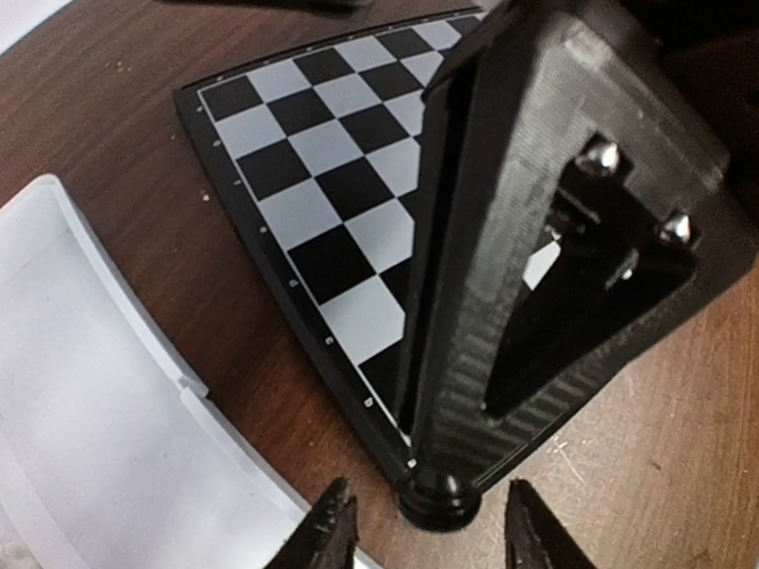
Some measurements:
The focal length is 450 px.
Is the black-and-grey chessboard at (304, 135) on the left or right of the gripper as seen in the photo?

Left!

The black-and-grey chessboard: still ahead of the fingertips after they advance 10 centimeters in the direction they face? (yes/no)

yes

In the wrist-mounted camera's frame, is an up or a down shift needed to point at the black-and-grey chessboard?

Up from the camera's view.

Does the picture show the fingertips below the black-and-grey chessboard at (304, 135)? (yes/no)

Yes.

